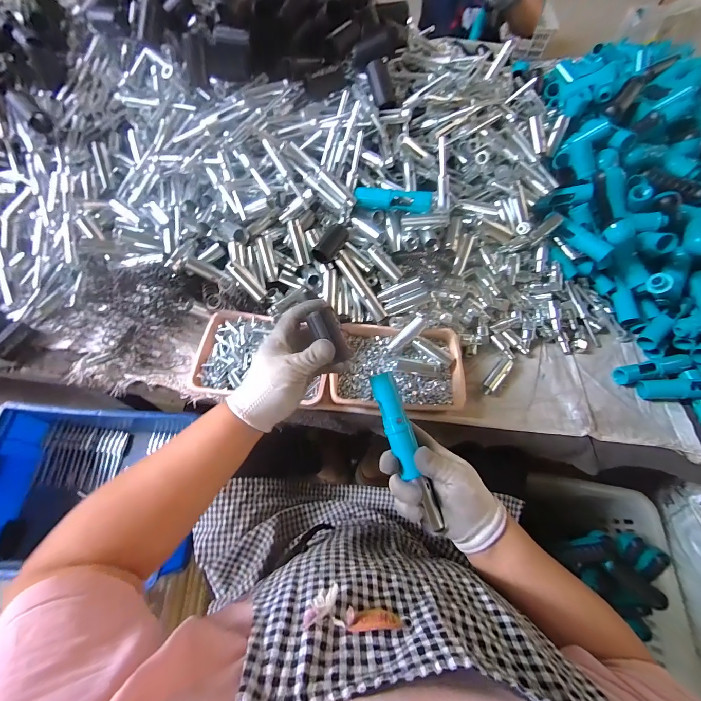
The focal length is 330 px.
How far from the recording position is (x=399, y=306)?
0.526 metres

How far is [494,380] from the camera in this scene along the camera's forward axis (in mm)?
528

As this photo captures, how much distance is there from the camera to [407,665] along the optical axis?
196 millimetres

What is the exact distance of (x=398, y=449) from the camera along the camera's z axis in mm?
362

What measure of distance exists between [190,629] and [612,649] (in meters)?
0.381

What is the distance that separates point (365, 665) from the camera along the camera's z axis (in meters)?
0.207

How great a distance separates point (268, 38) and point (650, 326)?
79.0 centimetres

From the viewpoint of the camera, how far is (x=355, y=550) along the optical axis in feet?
1.093

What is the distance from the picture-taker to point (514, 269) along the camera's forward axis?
562 millimetres

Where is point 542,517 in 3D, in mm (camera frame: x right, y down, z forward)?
(519, 450, 880)

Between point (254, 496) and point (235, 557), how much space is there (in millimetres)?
90

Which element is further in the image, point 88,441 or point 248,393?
point 88,441

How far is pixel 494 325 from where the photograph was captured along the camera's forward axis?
58.3 cm

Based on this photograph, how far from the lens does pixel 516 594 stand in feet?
1.116

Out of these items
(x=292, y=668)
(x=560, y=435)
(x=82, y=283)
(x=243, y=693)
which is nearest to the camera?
(x=243, y=693)

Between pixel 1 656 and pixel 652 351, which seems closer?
pixel 1 656

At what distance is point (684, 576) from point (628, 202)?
0.760m

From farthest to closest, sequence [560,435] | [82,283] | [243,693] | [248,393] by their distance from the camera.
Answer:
[82,283]
[560,435]
[248,393]
[243,693]

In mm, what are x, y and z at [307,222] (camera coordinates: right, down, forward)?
(-73, -217, 552)

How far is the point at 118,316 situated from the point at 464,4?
1.489 metres

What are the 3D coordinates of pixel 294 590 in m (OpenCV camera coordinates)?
(-0.045, 0.196, 0.266)

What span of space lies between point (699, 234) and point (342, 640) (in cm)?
77.0

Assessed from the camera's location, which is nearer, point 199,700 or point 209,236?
point 199,700
